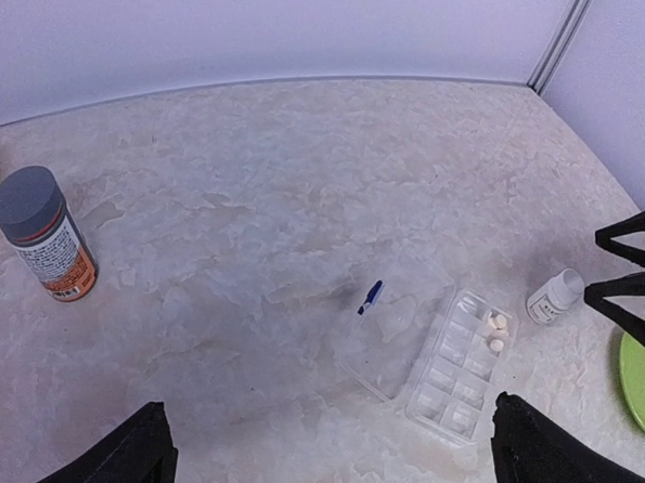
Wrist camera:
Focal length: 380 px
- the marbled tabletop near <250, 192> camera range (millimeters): 372
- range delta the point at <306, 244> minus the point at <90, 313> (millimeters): 77
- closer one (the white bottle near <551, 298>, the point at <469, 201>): white bottle near <551, 298>
